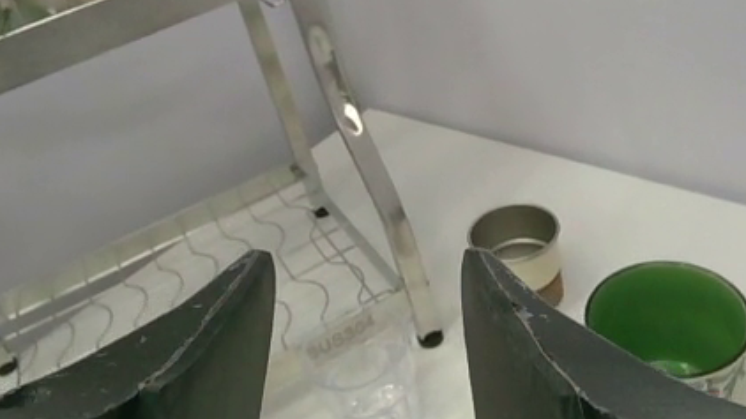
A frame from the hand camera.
Query: Is 60 cm more than the distance from the fingertips to the cup at (676,315)?
(1) Yes
(2) No
Result: (1) Yes
